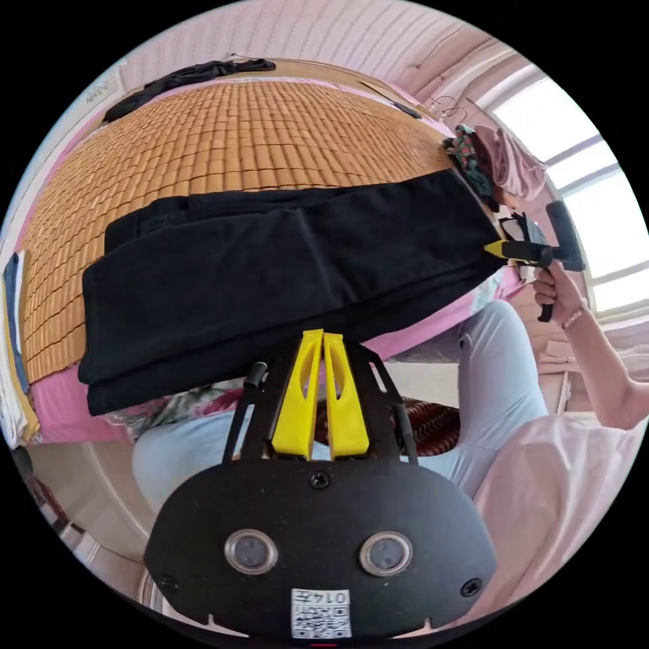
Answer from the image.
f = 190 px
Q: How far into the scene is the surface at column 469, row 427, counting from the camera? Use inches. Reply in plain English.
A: It's 10.5 inches away.
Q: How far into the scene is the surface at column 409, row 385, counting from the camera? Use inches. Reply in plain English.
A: It's 38.2 inches away.
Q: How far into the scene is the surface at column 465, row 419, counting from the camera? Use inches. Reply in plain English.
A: It's 11.5 inches away.
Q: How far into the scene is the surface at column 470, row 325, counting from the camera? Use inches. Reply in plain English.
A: It's 16.8 inches away.
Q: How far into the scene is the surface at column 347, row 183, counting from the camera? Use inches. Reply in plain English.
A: It's 10.5 inches away.
